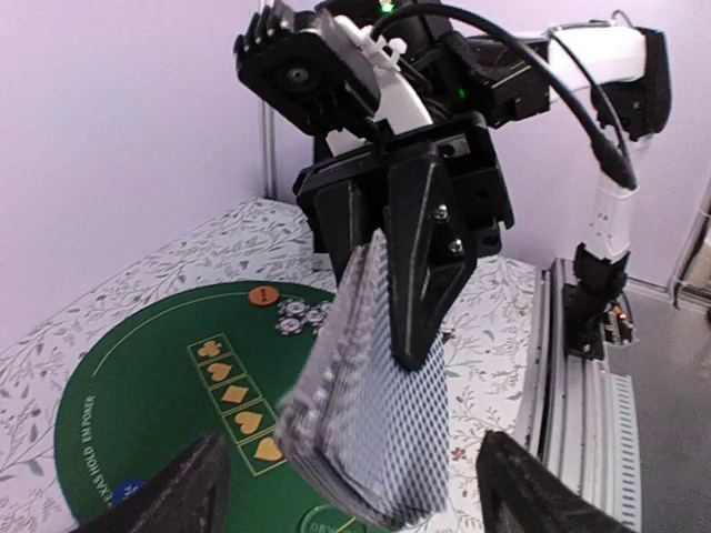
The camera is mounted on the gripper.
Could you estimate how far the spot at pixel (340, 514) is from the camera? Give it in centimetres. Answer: About 30.1 centimetres from the camera.
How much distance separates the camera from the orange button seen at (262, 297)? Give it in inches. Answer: 23.1 inches or so.
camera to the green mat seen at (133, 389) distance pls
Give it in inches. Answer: Maybe 16.0 inches.
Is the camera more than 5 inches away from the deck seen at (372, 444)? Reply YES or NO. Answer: NO
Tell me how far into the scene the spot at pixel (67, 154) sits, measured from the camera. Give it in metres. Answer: Estimated at 0.469 metres.
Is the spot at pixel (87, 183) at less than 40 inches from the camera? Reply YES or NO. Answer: YES
